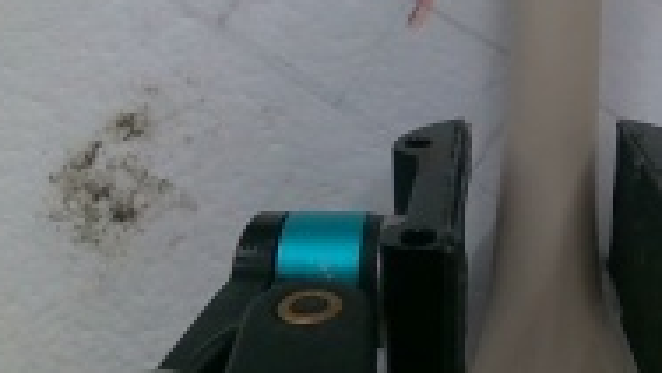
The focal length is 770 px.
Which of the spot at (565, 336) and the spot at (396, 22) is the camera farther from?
spot at (396, 22)
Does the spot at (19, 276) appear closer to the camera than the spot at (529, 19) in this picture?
no
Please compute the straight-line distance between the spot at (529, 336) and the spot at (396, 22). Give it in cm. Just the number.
5.5
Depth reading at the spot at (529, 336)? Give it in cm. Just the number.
9.3
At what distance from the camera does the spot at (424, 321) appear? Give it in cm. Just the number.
7.1
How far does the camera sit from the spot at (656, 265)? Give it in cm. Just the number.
7.5
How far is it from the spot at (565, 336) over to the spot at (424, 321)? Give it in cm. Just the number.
2.9
